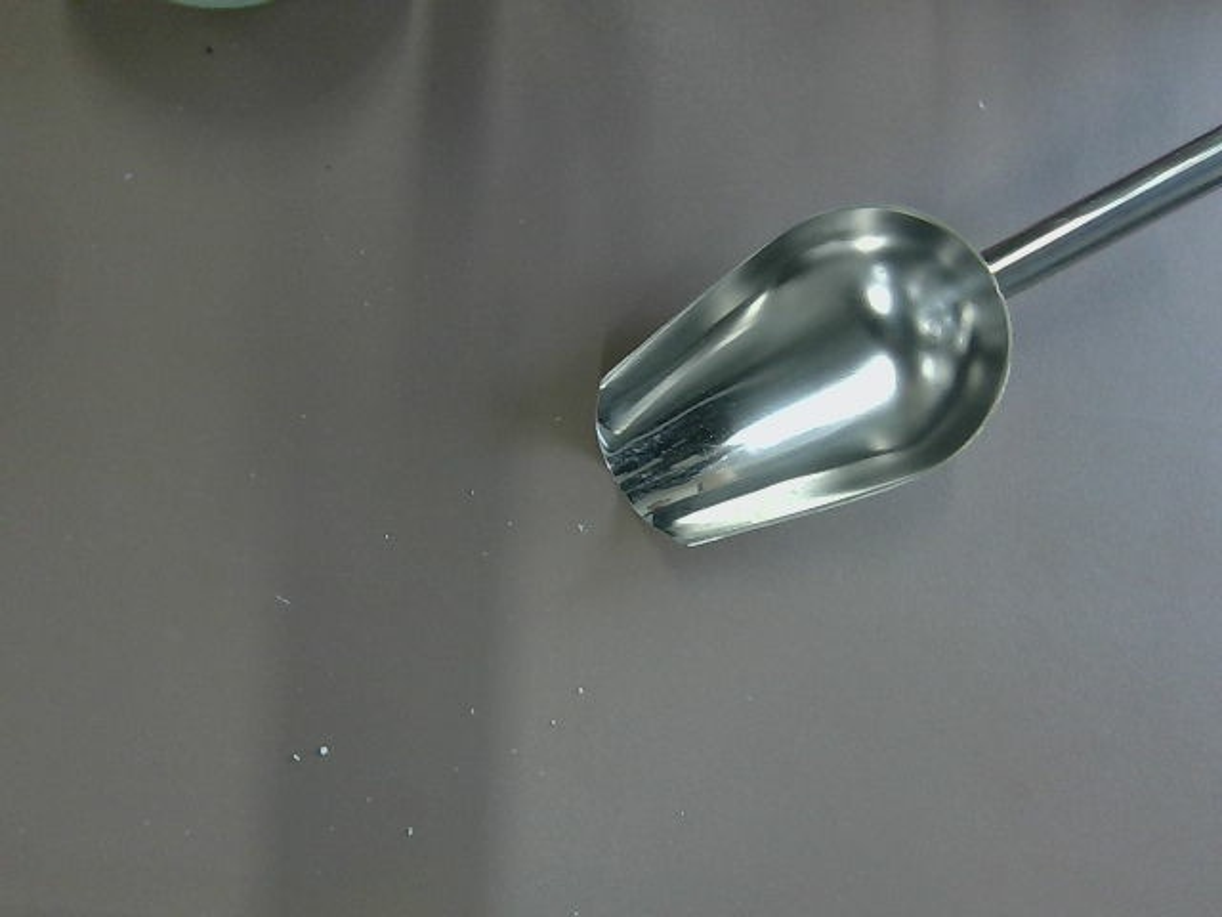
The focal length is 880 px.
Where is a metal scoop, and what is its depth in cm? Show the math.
Position in the image: (842, 362)
Opposite edges: (886, 209), (960, 450)
Size in the image = sqrt((960 - 886)**2 + (450 - 209)**2) = 252 px
Actual size ~ 8.6 cm
Distance from the camera = focal length * actual size / size in the image = 880 * 8.6 / 252 = 30.0 cm
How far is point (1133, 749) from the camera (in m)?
0.337
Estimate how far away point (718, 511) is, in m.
0.321
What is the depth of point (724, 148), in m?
0.340
